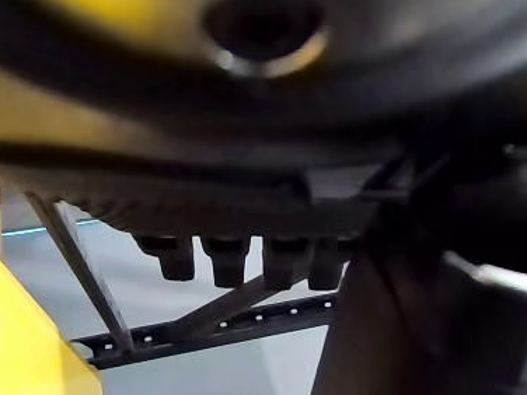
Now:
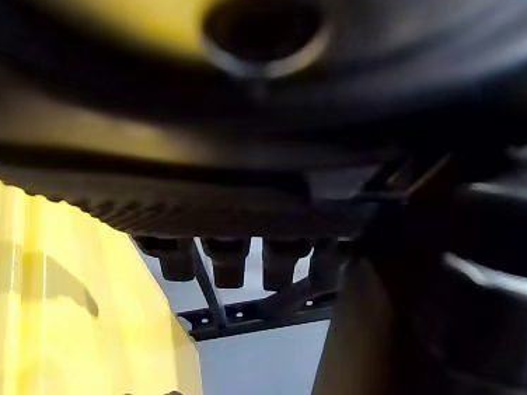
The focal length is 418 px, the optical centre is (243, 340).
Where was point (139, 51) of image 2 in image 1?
on the gripper
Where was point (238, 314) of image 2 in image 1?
[147, 338]
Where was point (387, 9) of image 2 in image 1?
on the gripper
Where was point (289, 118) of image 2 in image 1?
on the gripper
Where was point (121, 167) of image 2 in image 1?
on the gripper
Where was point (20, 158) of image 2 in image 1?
on the gripper
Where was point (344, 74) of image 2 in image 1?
on the gripper
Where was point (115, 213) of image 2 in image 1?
on the gripper
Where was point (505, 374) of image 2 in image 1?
on the gripper
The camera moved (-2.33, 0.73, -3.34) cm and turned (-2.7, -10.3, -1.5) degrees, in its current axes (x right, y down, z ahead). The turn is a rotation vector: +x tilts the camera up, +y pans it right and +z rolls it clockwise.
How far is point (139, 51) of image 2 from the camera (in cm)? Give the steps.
Same point in image 1: it moves with the camera, so can't triangulate
Depth ≈ 4.0 cm
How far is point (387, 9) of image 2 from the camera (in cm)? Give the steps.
Same point in image 1: it moves with the camera, so can't triangulate
Depth ≈ 3.8 cm
